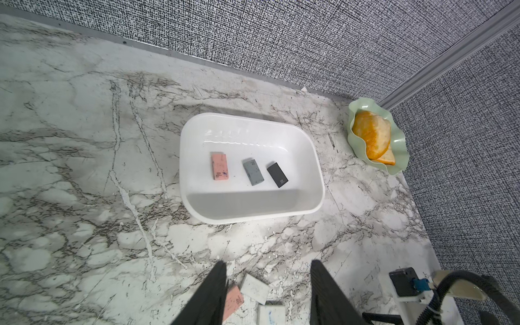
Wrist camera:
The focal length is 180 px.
* **the black eraser at x=280, y=179 depth along approach from the jaw tips:** 24.5 cm.
* **the pink eraser at x=219, y=161 along-axis offset from the gripper tips:** 22.2 cm.
* **remaining TCP advance to the grey eraser at x=252, y=168:** 23.8 cm.
* **lateral correction for the grey eraser at x=252, y=168:** Left: 2.5 cm.
* **the black eraser at x=280, y=179 side-to-side offset from the fingertips:** Right: 2.9 cm.
* **the pink eraser at x=219, y=161 side-to-side offset from the fingertips:** Left: 8.0 cm.
